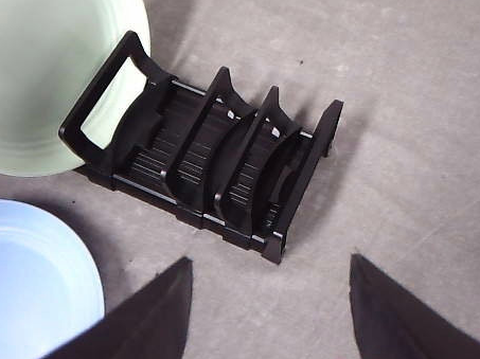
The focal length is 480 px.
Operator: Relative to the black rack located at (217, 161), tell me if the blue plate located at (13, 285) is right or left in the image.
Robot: left
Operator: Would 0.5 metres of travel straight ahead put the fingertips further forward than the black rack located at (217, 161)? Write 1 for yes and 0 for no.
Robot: 1
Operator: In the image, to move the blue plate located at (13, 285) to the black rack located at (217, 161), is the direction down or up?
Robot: up
